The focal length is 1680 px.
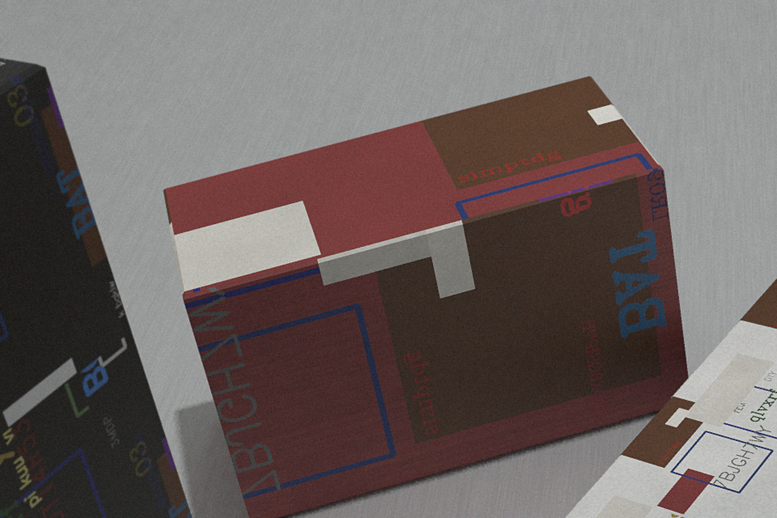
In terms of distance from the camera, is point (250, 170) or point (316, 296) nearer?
point (316, 296)

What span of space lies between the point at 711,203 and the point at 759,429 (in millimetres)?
151

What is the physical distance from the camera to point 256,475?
44.5 centimetres

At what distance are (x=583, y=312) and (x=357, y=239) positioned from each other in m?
0.065

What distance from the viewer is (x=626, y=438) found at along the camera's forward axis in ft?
1.494

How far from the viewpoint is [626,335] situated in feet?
1.467

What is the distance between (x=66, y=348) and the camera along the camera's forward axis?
0.807ft

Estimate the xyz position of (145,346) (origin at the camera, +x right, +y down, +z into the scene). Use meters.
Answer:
(-0.079, 0.028, 0.541)

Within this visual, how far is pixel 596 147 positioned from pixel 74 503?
222mm

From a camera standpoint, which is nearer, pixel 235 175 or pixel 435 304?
pixel 435 304

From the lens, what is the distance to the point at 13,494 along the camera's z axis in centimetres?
24.3

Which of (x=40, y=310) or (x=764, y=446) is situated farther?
(x=764, y=446)

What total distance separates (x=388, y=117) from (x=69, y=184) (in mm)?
412

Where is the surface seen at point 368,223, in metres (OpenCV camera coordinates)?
(-0.005, -0.009, 0.428)

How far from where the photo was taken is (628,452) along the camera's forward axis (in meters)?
0.414

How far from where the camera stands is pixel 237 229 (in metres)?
0.439

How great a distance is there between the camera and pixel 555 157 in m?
0.439
